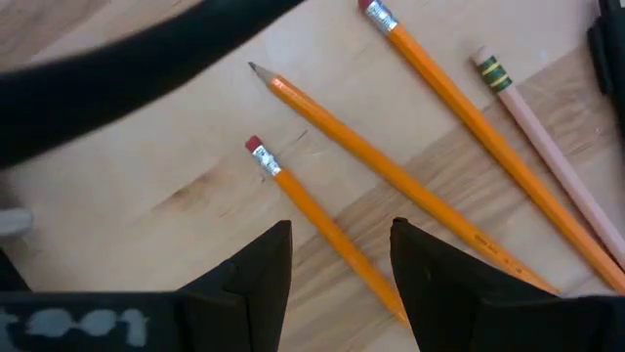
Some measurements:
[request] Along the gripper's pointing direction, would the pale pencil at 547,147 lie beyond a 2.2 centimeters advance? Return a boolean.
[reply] true
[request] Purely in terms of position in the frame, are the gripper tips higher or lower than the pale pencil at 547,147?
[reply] In the frame, the gripper tips appear lower than the pale pencil at 547,147.
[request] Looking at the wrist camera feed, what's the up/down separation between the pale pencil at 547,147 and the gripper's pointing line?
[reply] Seen from the wrist camera, the pale pencil at 547,147 sits off the gripper axis vertically, at 2 centimeters up.
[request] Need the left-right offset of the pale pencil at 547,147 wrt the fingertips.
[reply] The left-right offset of the pale pencil at 547,147 with respect to the end effector is 9 centimeters to the right.
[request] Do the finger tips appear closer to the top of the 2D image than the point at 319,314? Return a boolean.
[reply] True.
